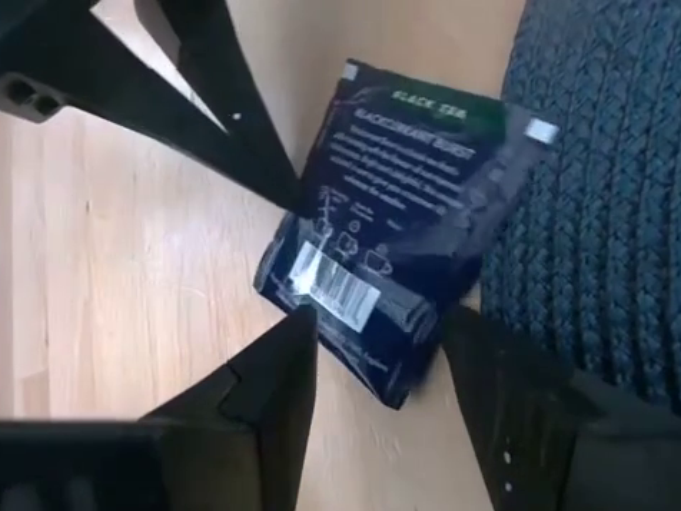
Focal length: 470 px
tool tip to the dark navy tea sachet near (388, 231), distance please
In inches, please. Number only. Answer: 1.0
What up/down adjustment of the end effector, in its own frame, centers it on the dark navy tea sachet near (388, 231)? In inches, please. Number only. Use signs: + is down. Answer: -0.8
